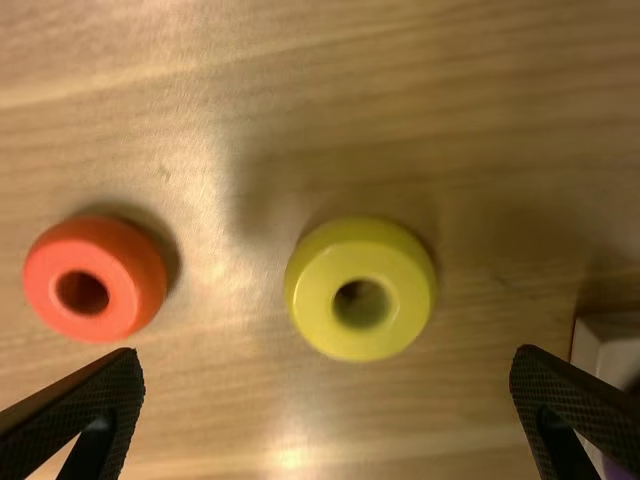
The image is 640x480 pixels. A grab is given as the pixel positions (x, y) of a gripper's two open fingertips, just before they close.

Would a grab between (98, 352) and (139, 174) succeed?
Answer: Yes

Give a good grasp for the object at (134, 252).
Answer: [[33, 197], [178, 334]]

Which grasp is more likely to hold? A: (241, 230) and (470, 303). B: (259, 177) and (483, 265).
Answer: A

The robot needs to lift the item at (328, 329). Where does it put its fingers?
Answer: [[254, 287], [462, 267]]

